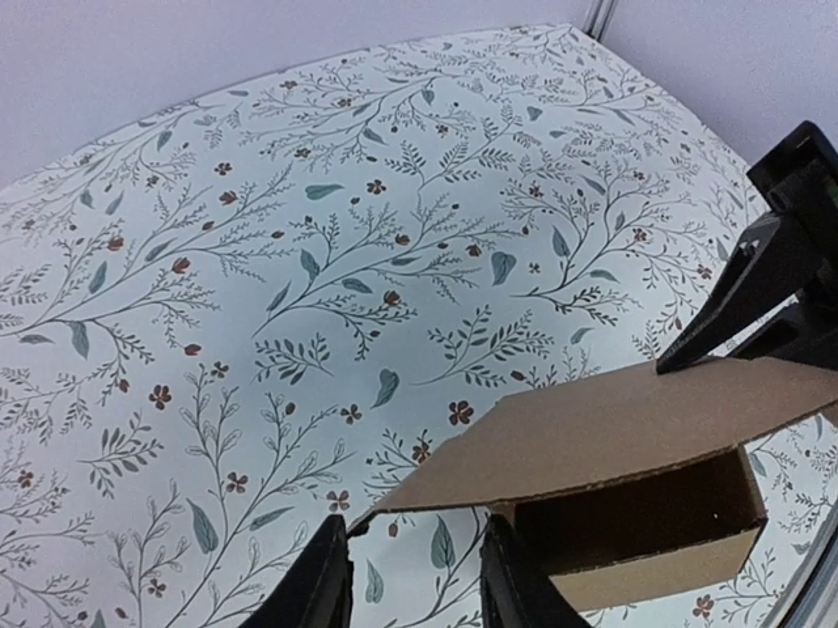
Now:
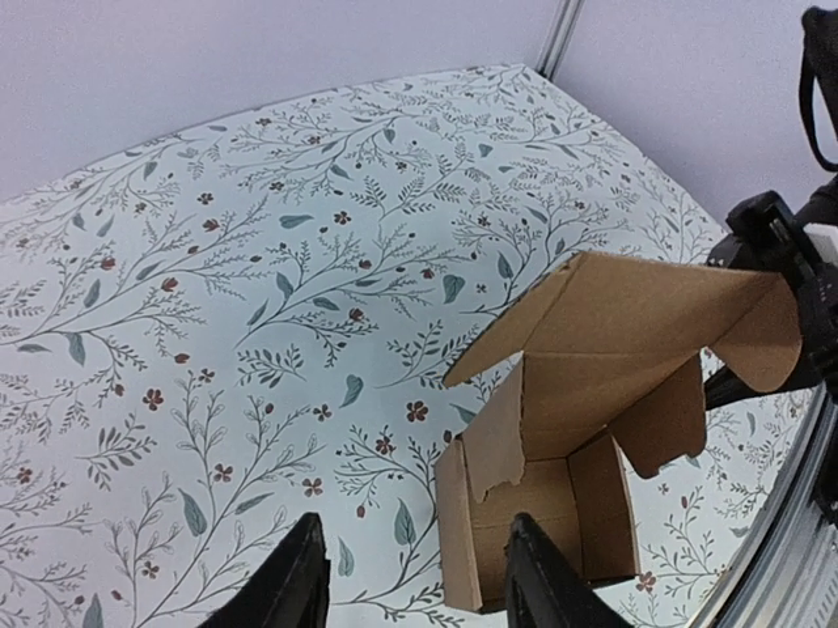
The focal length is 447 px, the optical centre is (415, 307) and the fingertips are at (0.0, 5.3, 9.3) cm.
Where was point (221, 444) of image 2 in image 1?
[235, 449]
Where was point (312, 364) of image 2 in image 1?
[340, 356]
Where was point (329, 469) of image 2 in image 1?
[358, 480]
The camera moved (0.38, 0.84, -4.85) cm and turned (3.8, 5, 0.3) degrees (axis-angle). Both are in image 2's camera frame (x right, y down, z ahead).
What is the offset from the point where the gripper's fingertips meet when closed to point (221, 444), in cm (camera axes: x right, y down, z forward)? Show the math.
Same point in image 1: (235, 449)
Lens distortion: noticeable, but triangulation still works here
With the camera's turn undone = (235, 449) rotated by (-3.8, -5, -0.3) degrees = (184, 490)
Disparity in y = 490 - 444 = 46 px
Pixels from centre = 490 - 307 = 183 px
Depth = (focal length × move down - pixels from centre × move ahead) / disparity = (447 × 0.84 - 183 × (-4.85)) / 46 = (375.48 - (-887.55)) / 46 = 1263.03 / 46 = 27.5 cm
Right of the camera ≈ -13.1 cm
Down from the camera ≈ 9.3 cm
From the fingertips = (right, down, depth) - fingertips = (-13.1, 9.3, 27.5) - (0.0, 5.3, 9.3) = (-13.1, 4.0, 18.2) cm
Between the fingers? no
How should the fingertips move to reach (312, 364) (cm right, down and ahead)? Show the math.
Same point in image 1: (340, 356)
Lens distortion: small
With the camera's turn undone = (340, 356) rotated by (-3.8, -5, -0.3) degrees = (299, 388)
Disparity in y = 388 - 364 = 24 px
Pixels from centre = 388 - 307 = 81 px
Depth = (focal length × move down - pixels from centre × move ahead) / disparity = (447 × 0.84 - 81 × (-4.85)) / 24 = (375.48 - (-392.85)) / 24 = 768.33 / 24 = 32.0 cm
Right of the camera ≈ -7.6 cm
Down from the camera ≈ 4.2 cm
From the fingertips = (right, down, depth) - fingertips = (-7.6, 4.2, 32.0) - (0.0, 5.3, 9.3) = (-7.6, -1.1, 22.7) cm
Between the fingers? no
